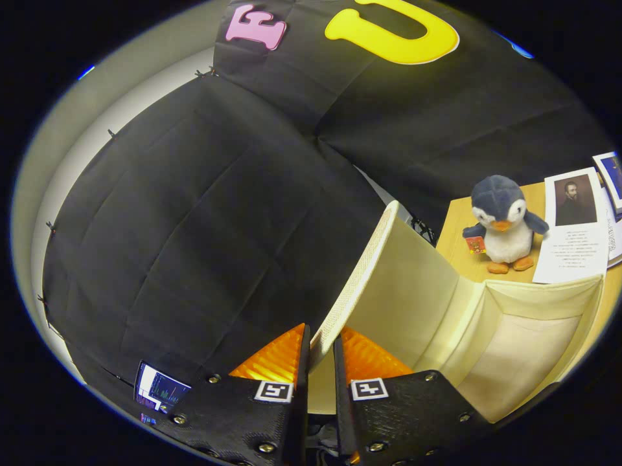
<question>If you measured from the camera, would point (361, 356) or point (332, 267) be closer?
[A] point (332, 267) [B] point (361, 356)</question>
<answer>[B] point (361, 356)</answer>
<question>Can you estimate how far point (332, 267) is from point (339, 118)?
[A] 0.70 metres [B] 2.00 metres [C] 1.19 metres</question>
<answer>[A] 0.70 metres</answer>
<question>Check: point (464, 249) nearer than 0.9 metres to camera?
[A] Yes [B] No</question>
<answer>[A] Yes</answer>
